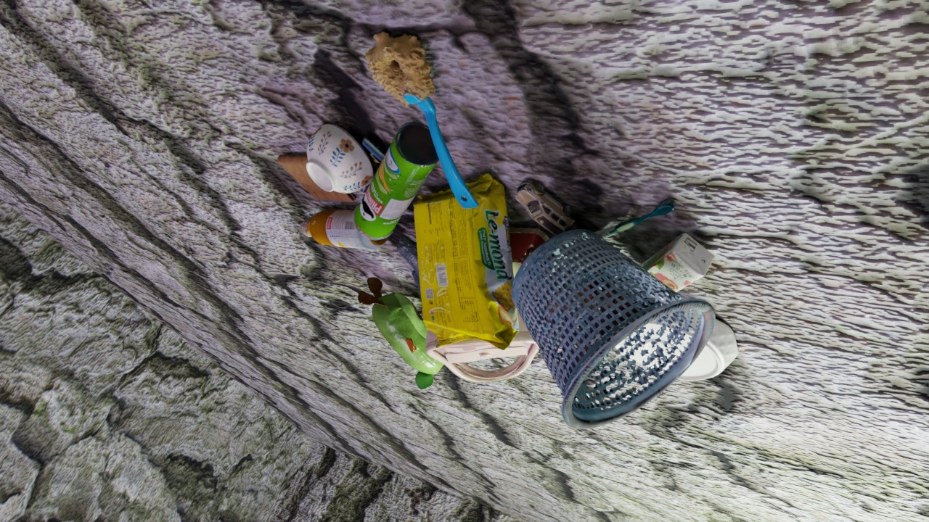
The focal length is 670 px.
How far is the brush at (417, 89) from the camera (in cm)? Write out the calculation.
Edges: (405, 35), (464, 208)
True size across the line of sight ≈ 23.1 cm
Apparent size = √((464 - 405)² + (208 - 35)²) = 183 px
Depth = focal length · true size / apparent size = 670 · 23.1 / 183 = 84.6 cm
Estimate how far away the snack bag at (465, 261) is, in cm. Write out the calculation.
Edges: (483, 174), (497, 347)
True size across the line of sight ≈ 25.5 cm
Apparent size = √((497 - 483)² + (347 - 174)²) = 174 px
Depth = focal length · true size / apparent size = 670 · 25.5 / 174 = 98.2 cm
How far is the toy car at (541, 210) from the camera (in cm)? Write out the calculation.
Edges: (520, 183), (569, 229)
True size across the line of sight ≈ 9.2 cm
Apparent size = √((569 - 520)² + (229 - 183)²) = 67 px
Depth = focal length · true size / apparent size = 670 · 9.2 / 67 = 92.0 cm
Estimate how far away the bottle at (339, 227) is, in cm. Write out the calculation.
Edges: (304, 233), (386, 238)
True size across the line of sight ≈ 14.7 cm
Apparent size = √((386 - 304)² + (238 - 233)²) = 82 px
Depth = focal length · true size / apparent size = 670 · 14.7 / 82 = 120.1 cm
